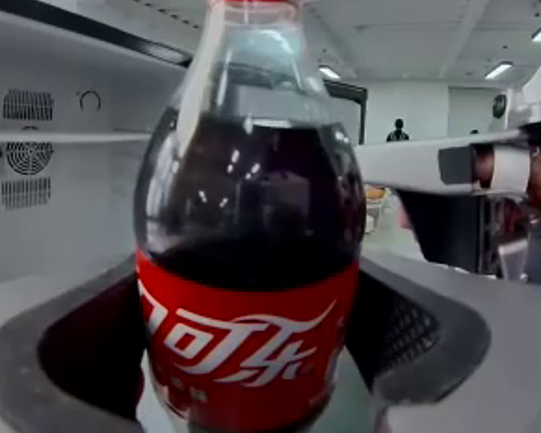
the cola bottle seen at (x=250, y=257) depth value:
0.070 m
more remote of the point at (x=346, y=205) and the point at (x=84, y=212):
the point at (x=84, y=212)
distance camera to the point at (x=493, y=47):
2.997 m
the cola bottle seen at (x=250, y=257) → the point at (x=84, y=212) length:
0.552 m
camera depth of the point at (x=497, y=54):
3.244 m
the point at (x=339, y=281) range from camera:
0.083 m
